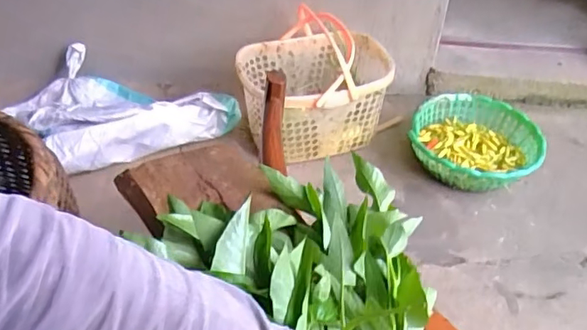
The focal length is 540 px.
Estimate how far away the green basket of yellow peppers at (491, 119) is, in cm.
146.2
